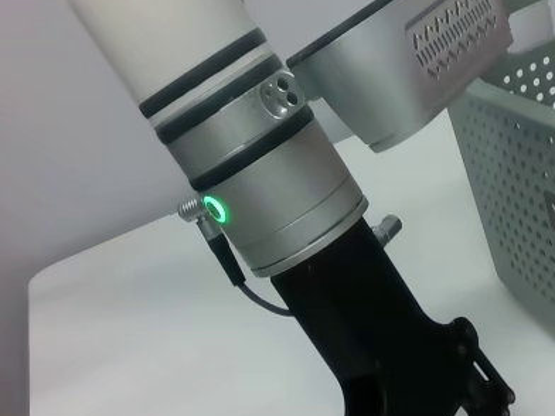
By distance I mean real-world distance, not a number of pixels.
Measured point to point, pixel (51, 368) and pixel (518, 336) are 14.4 in apart.
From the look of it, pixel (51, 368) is 26.5 in from the camera.
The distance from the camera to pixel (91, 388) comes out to 24.5 in.
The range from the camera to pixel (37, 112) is 33.2 in.
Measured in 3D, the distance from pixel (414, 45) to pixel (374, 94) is 1.0 in.
